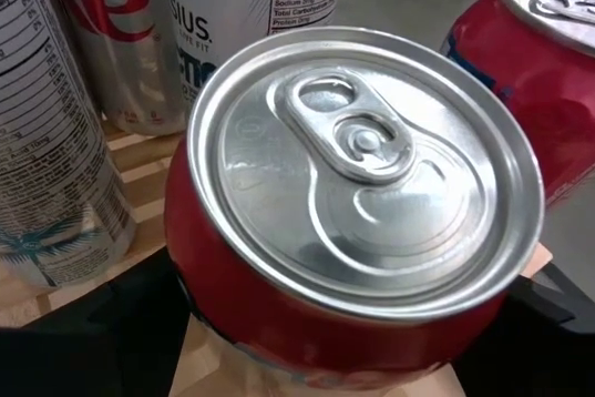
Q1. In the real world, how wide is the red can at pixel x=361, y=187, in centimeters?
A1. Maybe 6.1 cm.

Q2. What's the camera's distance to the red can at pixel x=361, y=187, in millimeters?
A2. 64 mm, roughly.

